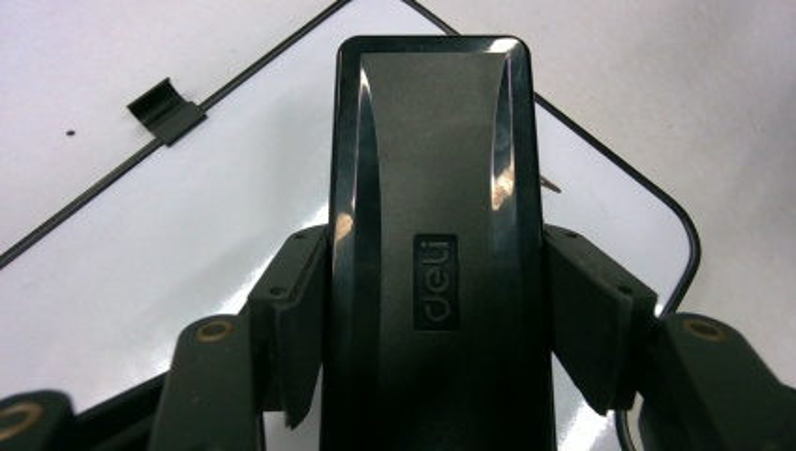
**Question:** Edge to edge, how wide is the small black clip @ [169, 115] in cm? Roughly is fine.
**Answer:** Roughly 2 centimetres

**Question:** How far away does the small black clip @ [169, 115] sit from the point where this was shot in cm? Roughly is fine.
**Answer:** Roughly 14 centimetres

